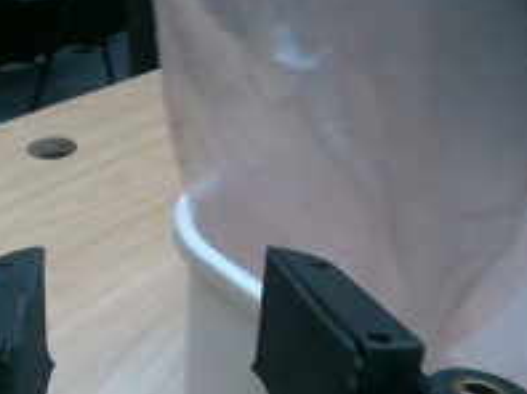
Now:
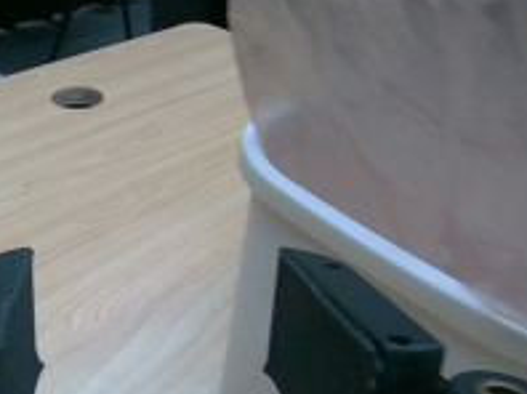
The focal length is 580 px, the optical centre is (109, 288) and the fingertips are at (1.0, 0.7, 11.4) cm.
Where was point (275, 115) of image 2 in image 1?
[204, 184]
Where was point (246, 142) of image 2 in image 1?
[179, 213]
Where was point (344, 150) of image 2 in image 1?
[261, 226]
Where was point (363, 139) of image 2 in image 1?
[275, 217]
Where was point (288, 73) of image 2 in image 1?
[210, 143]
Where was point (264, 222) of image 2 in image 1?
[201, 289]
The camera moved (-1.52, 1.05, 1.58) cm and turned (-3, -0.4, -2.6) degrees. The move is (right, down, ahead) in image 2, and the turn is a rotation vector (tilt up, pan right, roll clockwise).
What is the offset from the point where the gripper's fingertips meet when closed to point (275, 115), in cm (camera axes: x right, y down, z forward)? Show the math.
In image 1: (204, 184)
Lens distortion: small
Corrected for the turn = (204, 184) rotated by (3, 0.4, 2.6) degrees = (215, 157)
Parallax in x = 215 - 275 = -60 px
Pixels from centre = 215 - 109 = 106 px
Depth = (focal length * move right - pixels from centre * move ahead) / parallax = (580 * (-1.52) - 106 * 1.58) / (-60) = (-881.6 - 167.48) / (-60) = -1049.08 / (-60) = 17.5 cm
Right of the camera = (x - centre x) * depth / focal length = (275 - 109) * 17.5 / 580 = 5.0 cm
Down from the camera = (y - centre y) * depth / focal length = (115 - 288) * 17.5 / 580 = -5.2 cm
From the fingertips = (right, down, depth) - fingertips = (5.0, -5.2, 17.5) - (1.0, 0.7, 11.4) = (4.0, -5.9, 6.1) cm
Between the fingers? no
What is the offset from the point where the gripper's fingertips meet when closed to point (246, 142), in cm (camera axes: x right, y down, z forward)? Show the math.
In image 1: (179, 213)
Lens distortion: small
Corrected for the turn = (179, 213) rotated by (3, 0.4, 2.6) degrees = (188, 185)
Parallax in x = 188 - 246 = -58 px
Pixels from centre = 188 - 109 = 79 px
Depth = (focal length * move right - pixels from centre * move ahead) / parallax = (580 * (-1.52) - 79 * 1.58) / (-58) = (-881.6 - 124.82) / (-58) = -1006.42 / (-58) = 17.4 cm
Right of the camera = (x - centre x) * depth / focal length = (246 - 109) * 17.4 / 580 = 4.1 cm
Down from the camera = (y - centre y) * depth / focal length = (142 - 288) * 17.4 / 580 = -4.4 cm
From the fingertips = (right, down, depth) - fingertips = (4.1, -4.4, 17.4) - (1.0, 0.7, 11.4) = (3.1, -5.1, 6.0) cm
Between the fingers? no
